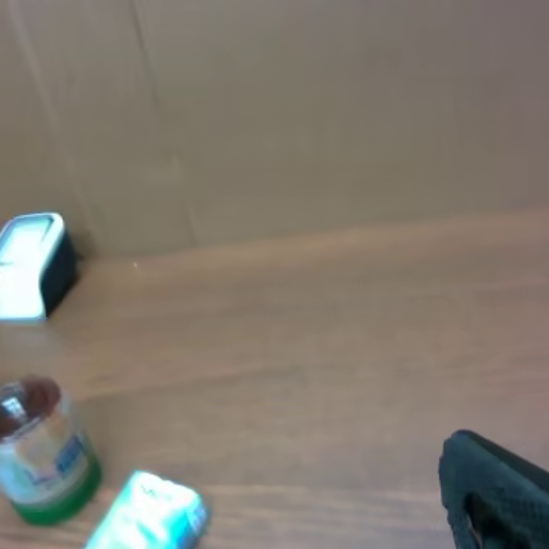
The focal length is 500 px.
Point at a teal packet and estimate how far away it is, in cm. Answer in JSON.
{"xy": [156, 517], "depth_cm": 30.3}
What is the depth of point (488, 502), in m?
0.079
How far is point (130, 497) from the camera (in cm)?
32.0
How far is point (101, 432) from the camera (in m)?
0.415
